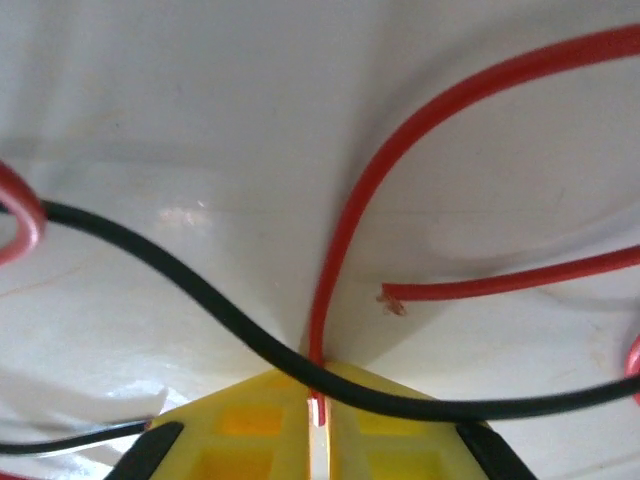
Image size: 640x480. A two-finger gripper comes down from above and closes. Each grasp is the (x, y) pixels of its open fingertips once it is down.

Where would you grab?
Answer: [[169, 318], [224, 217]]

